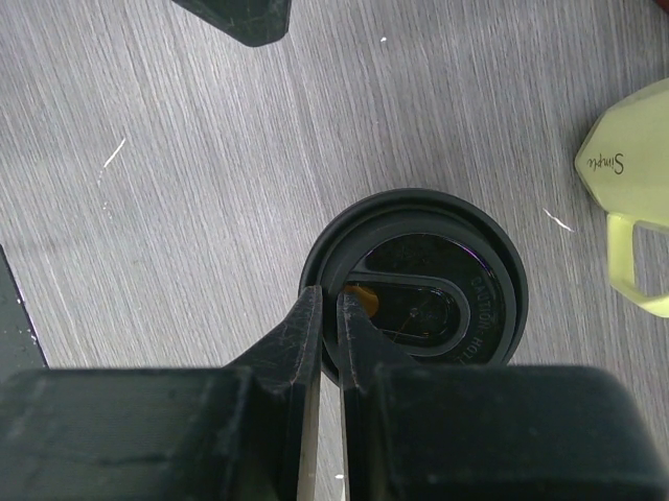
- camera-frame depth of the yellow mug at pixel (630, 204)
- 19.9cm.
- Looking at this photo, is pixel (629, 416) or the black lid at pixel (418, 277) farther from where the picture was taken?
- The black lid at pixel (418, 277).
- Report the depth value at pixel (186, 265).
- 28.1cm.
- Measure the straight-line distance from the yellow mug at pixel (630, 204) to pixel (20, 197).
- 37.0cm.
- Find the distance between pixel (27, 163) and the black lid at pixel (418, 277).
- 27.8cm.
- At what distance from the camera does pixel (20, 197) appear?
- 27.7cm.
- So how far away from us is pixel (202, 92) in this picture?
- 25.9cm.
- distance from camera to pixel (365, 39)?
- 24.9cm.
